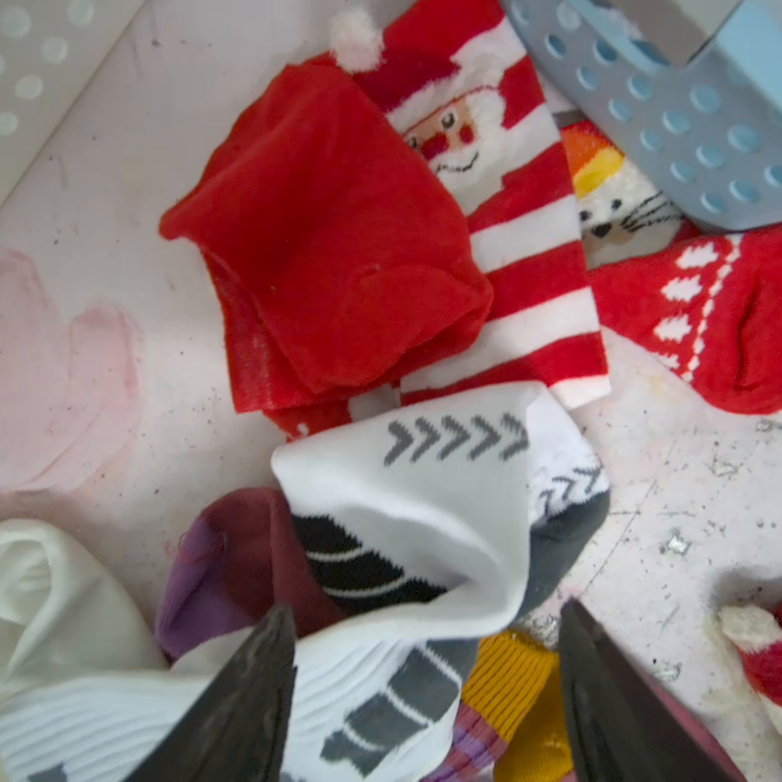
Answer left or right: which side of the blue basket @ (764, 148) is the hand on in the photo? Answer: left
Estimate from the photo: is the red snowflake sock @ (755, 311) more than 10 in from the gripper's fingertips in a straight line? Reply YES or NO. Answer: NO
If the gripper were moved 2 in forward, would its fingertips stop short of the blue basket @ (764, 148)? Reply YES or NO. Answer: YES
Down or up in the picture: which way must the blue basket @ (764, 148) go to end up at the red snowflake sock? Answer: down
